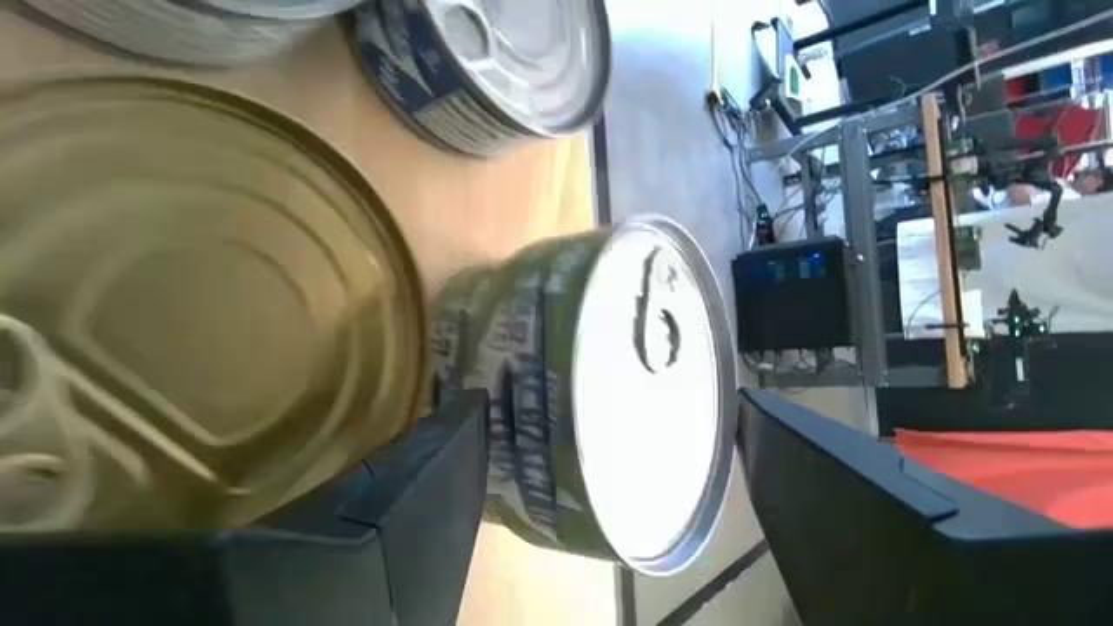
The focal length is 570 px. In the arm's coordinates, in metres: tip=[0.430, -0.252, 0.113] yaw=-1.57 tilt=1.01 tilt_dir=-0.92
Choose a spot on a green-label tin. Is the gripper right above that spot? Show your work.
Green-label tin: pixel (600, 418)
Spot straight below the gripper: (587, 410)
Error right in the image ~ 0.005 m
Error up in the image ~ -0.002 m
Image right, in the arm's axes = (cos(yaw), sin(yaw)) = (cos(-1.57), sin(-1.57)) = (0.001, -1.000)
Image up, in the arm's axes = (-sin(yaw), cos(yaw)) = (1.000, 0.001)
Move = error right * image right + error up * image up = 0.005 * (0.001, -1.000) + (-0.002) * (1.000, 0.001) = (-0.002, -0.005) m
Target = tip + move = (0.430, -0.252) + (-0.002, -0.005) = (0.428, -0.257) m
Distance to move = sqrt((-0.002)**2 + (-0.005)**2) = 0.005 m
Lined up (within 0.02 m)? 0.005 < 0.02, so yes
